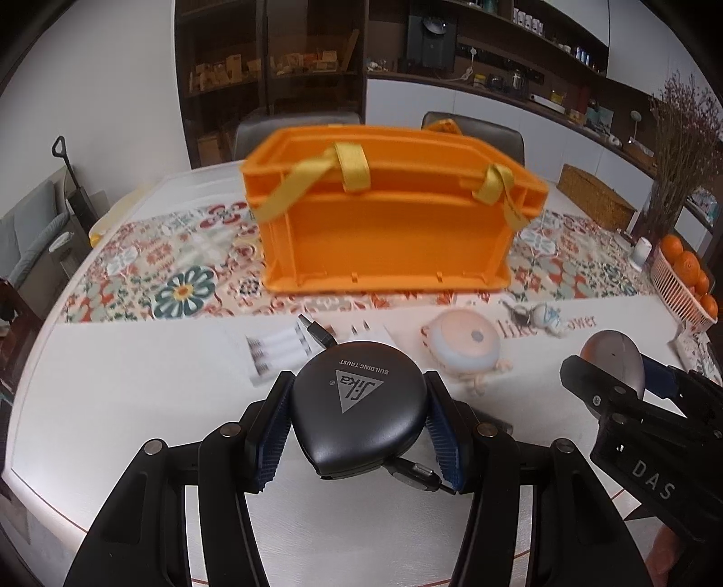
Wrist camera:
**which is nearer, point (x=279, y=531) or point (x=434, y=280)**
Point (x=279, y=531).

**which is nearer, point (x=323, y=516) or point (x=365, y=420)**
Point (x=365, y=420).

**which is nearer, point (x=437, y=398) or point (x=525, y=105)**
Point (x=437, y=398).

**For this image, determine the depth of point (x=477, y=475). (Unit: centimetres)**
Around 6.2 centimeters.

